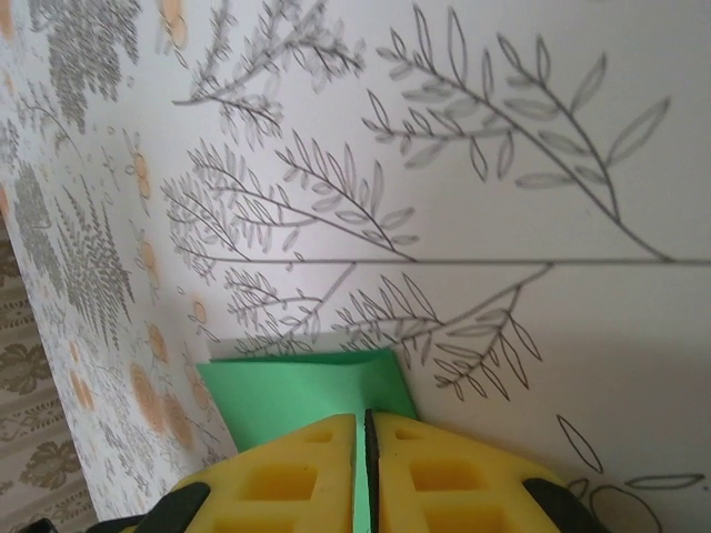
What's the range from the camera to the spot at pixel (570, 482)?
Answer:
6.8 centimetres or so.
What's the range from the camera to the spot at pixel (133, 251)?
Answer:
18.7 centimetres or so.
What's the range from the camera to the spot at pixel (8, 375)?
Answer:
54.1 centimetres or so.
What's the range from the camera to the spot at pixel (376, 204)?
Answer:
8.2 centimetres or so.
